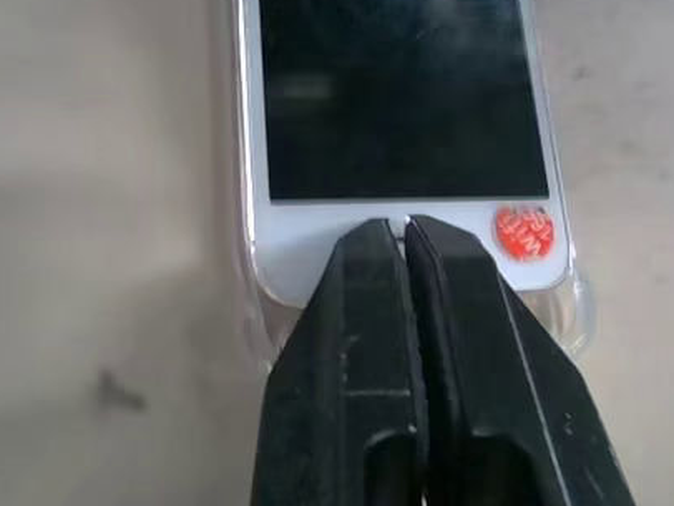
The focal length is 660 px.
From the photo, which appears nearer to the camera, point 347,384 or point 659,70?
point 347,384

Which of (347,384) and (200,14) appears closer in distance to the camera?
(347,384)

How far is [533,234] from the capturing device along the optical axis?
4.37 inches

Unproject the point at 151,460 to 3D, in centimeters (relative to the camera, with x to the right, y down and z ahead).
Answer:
(-2.5, 2.8, 9.1)

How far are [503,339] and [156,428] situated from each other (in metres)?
0.051

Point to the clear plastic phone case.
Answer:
(573, 314)

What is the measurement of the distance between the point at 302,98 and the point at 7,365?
5.9cm

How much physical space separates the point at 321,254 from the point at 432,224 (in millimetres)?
19

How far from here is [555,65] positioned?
129 mm

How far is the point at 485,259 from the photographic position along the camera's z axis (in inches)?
3.33

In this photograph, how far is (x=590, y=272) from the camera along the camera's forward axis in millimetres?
116

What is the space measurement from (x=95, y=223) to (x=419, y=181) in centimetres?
5.1

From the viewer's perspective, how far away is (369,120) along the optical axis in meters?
0.108

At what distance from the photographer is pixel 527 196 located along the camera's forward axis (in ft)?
0.359

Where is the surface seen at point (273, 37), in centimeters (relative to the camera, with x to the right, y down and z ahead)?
(-1.1, -3.6, 10.8)

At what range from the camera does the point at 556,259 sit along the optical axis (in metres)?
0.111

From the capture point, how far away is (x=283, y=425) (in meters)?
0.063

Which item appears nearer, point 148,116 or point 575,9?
point 148,116
